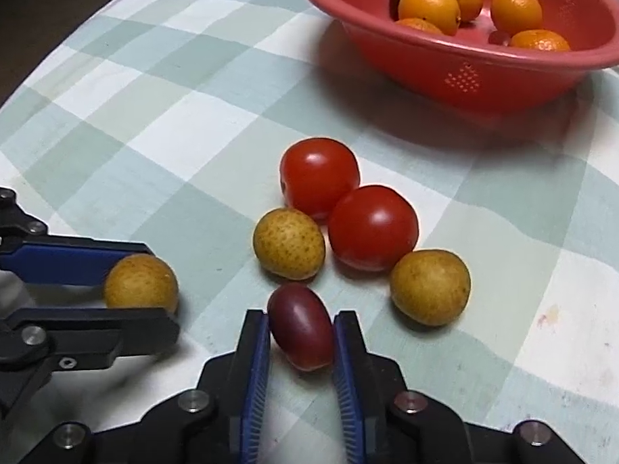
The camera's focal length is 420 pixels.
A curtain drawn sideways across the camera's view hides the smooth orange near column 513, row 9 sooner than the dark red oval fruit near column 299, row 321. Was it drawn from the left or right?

right

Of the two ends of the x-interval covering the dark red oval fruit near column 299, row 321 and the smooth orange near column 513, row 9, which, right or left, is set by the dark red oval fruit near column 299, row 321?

left

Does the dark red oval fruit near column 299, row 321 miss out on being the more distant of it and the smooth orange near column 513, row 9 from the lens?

yes

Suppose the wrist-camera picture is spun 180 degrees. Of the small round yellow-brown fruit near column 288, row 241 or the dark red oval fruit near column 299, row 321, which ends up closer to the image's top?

the dark red oval fruit

